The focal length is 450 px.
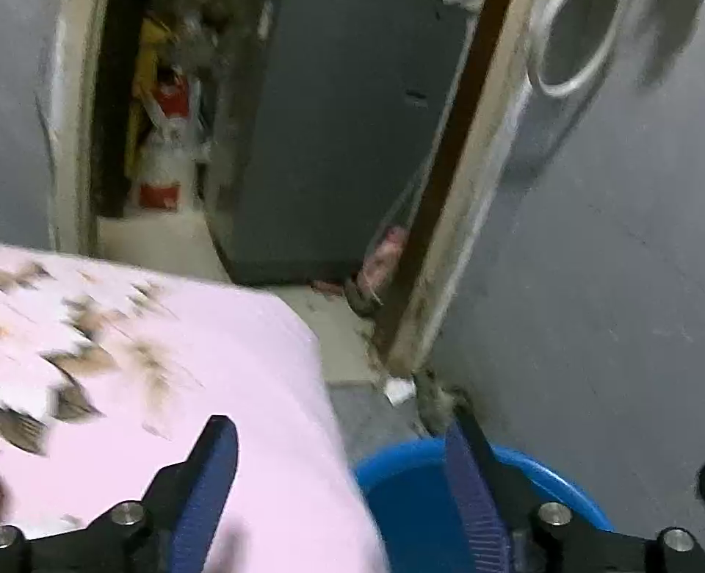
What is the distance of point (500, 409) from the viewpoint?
90.0 centimetres

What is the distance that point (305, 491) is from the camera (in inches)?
7.63

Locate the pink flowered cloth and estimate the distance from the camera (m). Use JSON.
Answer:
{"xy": [218, 374], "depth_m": 0.235}

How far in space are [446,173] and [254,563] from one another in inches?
32.60

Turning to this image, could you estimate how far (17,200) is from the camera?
20.87 inches

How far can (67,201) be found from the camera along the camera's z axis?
1.888ft

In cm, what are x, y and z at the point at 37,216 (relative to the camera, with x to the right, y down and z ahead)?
(-47.6, -11.4, 56.0)

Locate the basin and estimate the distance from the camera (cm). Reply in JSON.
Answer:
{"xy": [409, 521], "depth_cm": 39.8}

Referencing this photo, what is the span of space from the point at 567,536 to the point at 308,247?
116.7cm

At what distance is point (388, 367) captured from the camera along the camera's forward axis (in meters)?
1.066

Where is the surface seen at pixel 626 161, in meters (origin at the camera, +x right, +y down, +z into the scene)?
(0.458, -0.215, 0.637)

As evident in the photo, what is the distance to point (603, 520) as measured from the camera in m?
0.314

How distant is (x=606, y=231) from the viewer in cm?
67.9

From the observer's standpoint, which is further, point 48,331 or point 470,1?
point 470,1

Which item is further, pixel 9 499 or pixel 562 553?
pixel 9 499

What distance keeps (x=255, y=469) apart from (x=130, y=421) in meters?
0.065

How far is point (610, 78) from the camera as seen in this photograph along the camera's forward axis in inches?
25.43

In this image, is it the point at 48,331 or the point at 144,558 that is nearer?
the point at 144,558

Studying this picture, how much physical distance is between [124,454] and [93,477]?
0.062 ft
